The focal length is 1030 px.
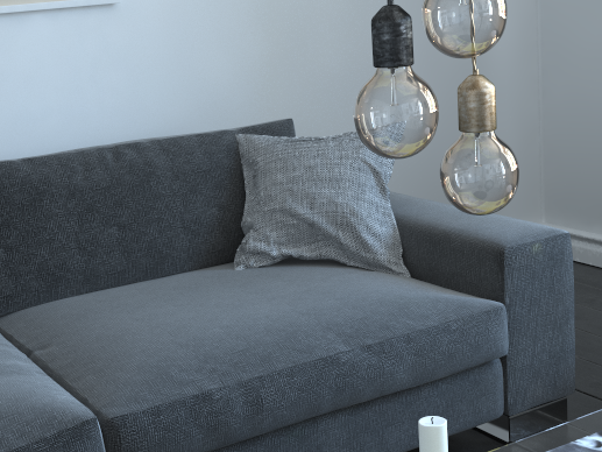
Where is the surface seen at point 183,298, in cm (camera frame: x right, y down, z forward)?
(-27, 17, 239)

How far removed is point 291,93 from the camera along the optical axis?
329cm

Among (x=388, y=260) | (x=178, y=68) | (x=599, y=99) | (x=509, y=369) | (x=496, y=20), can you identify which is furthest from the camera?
(x=599, y=99)

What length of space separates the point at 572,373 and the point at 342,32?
1.41 m

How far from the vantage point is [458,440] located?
2469 millimetres

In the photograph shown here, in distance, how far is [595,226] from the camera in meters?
3.77

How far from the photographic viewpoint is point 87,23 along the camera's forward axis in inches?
114

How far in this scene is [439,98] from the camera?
11.9ft

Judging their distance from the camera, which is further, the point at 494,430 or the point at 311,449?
the point at 494,430

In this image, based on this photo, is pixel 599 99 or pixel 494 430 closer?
pixel 494 430

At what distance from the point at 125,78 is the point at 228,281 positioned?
801 millimetres

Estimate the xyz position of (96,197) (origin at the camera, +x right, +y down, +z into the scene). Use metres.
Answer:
(-0.51, -0.07, 2.55)

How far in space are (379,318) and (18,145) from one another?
1.23 m

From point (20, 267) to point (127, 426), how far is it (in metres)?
0.77

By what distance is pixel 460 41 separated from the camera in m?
0.88

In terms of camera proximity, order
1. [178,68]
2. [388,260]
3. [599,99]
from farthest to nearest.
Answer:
[599,99] > [178,68] > [388,260]

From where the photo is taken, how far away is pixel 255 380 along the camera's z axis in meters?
1.98

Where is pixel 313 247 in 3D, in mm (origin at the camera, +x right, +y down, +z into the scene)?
(32, 54, 2626)

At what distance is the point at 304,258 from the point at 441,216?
36 cm

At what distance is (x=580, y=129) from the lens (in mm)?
3746

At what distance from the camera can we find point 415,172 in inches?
142

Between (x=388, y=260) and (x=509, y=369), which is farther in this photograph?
(x=388, y=260)

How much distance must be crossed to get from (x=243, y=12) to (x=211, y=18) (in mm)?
116
